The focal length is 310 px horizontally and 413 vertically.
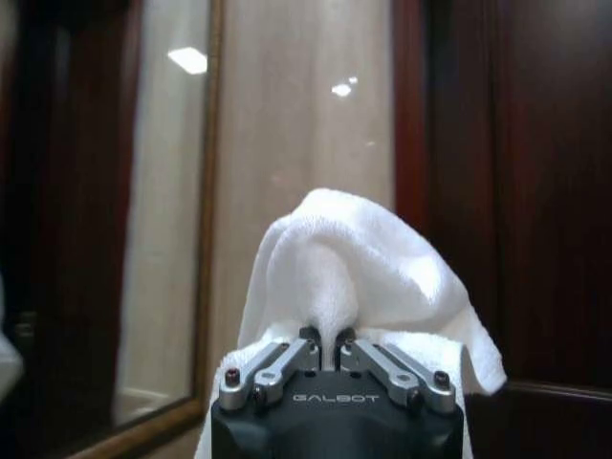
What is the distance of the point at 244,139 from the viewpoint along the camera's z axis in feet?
2.583

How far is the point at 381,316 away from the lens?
191 millimetres

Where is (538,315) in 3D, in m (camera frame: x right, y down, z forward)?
(0.443, 0.121, 0.592)

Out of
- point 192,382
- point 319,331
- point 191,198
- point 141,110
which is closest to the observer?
point 319,331

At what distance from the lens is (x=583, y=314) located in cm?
56.7

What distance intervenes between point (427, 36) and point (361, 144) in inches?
8.62

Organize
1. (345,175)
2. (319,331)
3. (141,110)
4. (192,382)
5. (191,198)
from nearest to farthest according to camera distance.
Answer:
1. (319,331)
2. (192,382)
3. (345,175)
4. (191,198)
5. (141,110)

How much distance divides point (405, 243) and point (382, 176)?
44.8cm

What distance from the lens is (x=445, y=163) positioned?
68.2 centimetres

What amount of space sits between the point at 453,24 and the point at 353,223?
68.9cm

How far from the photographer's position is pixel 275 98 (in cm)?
76.9

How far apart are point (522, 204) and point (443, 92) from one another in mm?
246

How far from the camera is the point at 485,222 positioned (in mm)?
642

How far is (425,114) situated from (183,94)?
652 millimetres

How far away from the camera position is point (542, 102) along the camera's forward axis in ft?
2.057

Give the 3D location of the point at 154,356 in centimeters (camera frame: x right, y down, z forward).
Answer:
(-39.4, 23.9, 78.7)

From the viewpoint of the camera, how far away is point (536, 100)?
63.1 cm

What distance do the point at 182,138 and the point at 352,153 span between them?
48.5 centimetres

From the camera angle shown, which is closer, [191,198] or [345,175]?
[345,175]

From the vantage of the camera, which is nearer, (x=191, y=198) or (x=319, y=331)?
(x=319, y=331)

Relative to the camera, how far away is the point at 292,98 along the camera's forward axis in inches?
29.60

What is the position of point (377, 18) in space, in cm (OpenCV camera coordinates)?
(15.4, -35.8, 69.5)

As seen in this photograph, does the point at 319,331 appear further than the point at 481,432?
No
